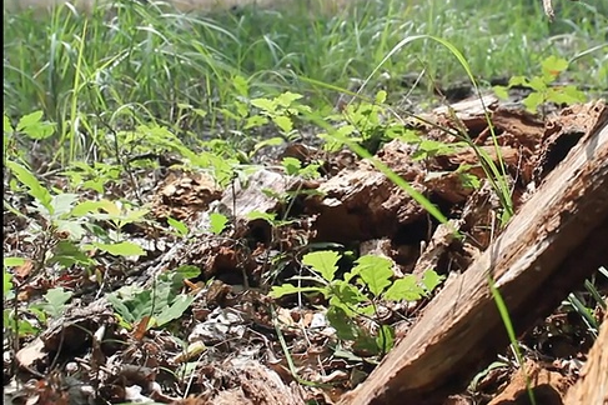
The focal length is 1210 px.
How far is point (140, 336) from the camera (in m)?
1.302
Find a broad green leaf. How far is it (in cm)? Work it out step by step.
Position in the image: (291, 290)
Edges: (270, 291), (322, 289)
Apparent size = √((322 − 270)² + (291 − 289)²) = 52 px
Real size ≈ 5.6 cm
Depth = focal length × real size ÷ apparent size = 1210 × 5.6 ÷ 52 = 130.3 cm
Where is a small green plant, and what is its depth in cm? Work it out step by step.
Position in the image: (358, 295)
Edges: (274, 286), (428, 295)
Apparent size = √((428 − 274)² + (295 − 286)²) = 154 px
Real size ≈ 16.8 cm
Depth = focal length × real size ÷ apparent size = 1210 × 16.8 ÷ 154 = 132.0 cm
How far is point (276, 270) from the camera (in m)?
1.488
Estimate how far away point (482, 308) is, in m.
1.099
